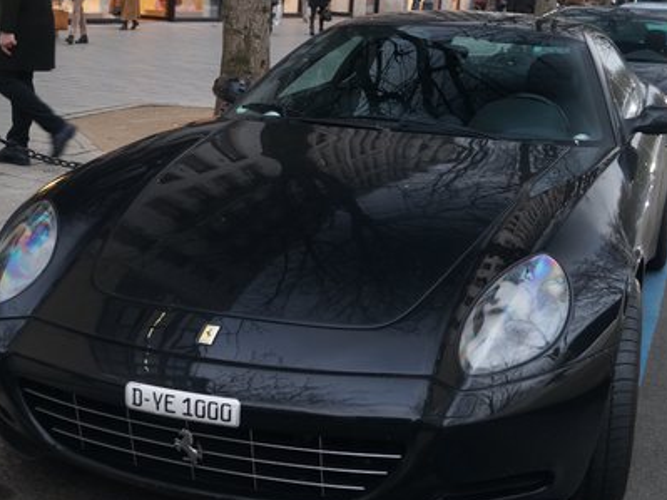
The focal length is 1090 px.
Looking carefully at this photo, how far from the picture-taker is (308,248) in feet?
10.6

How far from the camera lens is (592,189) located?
3.67m

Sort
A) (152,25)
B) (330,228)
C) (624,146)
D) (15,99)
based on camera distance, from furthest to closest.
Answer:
(152,25), (15,99), (624,146), (330,228)

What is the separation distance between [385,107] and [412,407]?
1.90m

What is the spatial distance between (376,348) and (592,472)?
96 cm

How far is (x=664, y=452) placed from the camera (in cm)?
403

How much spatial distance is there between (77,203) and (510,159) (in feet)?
4.94

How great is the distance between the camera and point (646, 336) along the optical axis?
5492 mm

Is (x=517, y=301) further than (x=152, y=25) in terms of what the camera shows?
No

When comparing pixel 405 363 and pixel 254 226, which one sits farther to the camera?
pixel 254 226

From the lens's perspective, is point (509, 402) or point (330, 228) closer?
point (509, 402)

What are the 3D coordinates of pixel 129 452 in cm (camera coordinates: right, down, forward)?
(-56, 56, 301)

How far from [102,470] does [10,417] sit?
34 centimetres

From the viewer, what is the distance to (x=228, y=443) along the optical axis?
2.87m

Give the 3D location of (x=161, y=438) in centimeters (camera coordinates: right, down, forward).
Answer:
(-46, 51, 294)

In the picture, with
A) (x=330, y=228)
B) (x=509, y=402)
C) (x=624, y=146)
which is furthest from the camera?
(x=624, y=146)

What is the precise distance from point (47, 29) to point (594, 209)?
535cm

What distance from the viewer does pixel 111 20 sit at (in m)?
24.3

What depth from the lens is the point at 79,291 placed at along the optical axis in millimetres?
3184

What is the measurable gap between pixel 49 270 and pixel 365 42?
2.05 metres

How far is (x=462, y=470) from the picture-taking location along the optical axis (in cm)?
282

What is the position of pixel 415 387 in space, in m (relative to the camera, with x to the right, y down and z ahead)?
(0.21, 0.35, 2.80)

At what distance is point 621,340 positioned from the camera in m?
3.31
